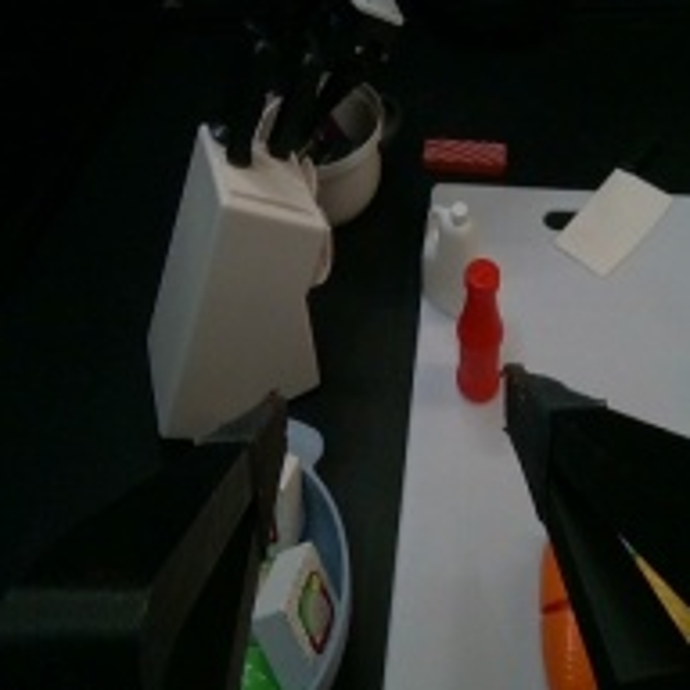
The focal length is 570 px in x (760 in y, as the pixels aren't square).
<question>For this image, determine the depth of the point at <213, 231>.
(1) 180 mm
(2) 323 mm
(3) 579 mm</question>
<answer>2</answer>
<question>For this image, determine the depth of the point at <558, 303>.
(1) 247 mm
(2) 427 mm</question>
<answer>2</answer>
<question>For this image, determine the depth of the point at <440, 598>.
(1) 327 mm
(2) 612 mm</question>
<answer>1</answer>
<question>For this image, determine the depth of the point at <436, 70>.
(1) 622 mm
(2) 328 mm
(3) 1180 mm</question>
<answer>1</answer>
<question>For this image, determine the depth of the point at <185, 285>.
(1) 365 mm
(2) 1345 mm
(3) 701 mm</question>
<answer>1</answer>
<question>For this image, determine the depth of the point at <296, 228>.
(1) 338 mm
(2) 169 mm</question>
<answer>1</answer>
